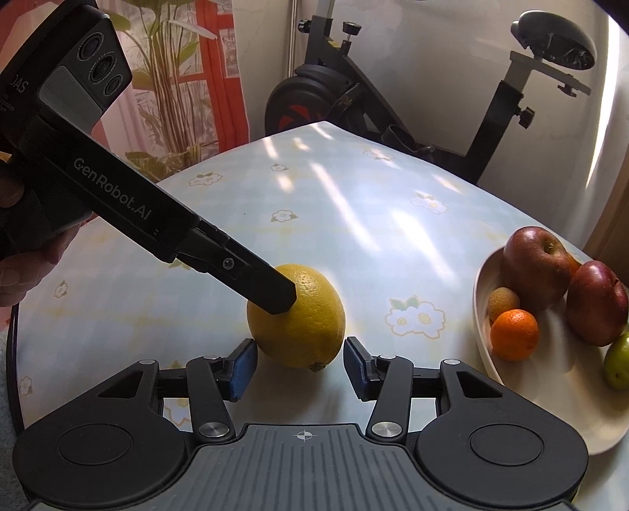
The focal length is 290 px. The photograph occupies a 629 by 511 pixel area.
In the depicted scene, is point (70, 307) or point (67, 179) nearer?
point (67, 179)

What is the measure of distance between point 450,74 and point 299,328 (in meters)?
1.035

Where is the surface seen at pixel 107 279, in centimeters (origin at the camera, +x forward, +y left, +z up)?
(24.6, 19.1, -0.5)

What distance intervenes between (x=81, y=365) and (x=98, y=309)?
0.059 meters

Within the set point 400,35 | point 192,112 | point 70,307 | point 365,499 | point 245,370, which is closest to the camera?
point 365,499

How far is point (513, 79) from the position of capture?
0.415 meters

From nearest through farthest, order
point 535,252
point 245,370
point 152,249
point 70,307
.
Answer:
point 152,249, point 245,370, point 535,252, point 70,307

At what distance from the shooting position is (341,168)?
1.225 ft

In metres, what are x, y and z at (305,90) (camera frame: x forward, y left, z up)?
(0.841, -0.014, 0.612)

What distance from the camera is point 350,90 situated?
732 mm

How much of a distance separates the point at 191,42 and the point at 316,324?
76.0 cm

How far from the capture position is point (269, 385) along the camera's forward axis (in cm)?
17.4

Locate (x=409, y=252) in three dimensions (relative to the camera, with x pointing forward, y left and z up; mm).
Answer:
(252, -97, 20)

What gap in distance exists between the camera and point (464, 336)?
18.8cm

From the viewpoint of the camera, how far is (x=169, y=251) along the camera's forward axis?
3.66 inches

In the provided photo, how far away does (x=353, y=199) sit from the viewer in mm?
315

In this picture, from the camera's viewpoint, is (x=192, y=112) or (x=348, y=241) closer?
(x=348, y=241)

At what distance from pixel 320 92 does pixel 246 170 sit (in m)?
0.623

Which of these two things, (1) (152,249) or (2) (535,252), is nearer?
(1) (152,249)

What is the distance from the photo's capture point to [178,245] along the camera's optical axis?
94 millimetres

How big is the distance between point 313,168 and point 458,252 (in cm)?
21.7

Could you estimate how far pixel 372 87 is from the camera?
2.332 ft

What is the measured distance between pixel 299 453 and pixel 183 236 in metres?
0.075
